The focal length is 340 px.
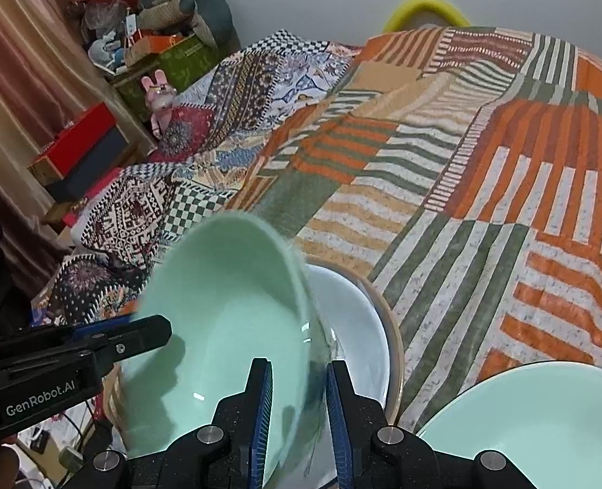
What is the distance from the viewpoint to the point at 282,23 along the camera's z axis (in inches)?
53.71

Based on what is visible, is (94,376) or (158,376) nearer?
(94,376)

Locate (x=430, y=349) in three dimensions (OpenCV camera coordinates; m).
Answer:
(0.082, 0.064, 0.194)

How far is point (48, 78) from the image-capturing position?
1102 mm

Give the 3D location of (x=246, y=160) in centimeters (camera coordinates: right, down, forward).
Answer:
(-10.7, -16.9, 65.8)

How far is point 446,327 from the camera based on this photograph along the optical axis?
197 mm

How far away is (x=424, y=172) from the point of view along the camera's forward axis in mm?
304

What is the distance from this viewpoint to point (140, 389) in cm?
15.9

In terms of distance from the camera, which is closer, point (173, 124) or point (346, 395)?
point (346, 395)

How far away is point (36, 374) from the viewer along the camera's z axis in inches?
3.51

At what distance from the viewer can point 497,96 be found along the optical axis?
391 mm

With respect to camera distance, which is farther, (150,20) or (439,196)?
(150,20)

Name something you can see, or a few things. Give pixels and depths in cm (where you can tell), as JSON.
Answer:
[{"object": "mint-green bowl", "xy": [228, 321], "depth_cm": 17.1}, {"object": "white bowl", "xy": [354, 326]}, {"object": "yellow ring", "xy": [425, 4]}, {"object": "green plate", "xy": [551, 469], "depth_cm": 11.2}]

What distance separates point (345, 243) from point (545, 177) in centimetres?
19.5

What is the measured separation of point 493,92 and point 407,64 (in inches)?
9.35

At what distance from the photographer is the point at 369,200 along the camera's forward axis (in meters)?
0.30

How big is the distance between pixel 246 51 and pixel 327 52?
0.742 ft

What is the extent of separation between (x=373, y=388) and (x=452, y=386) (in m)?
0.07
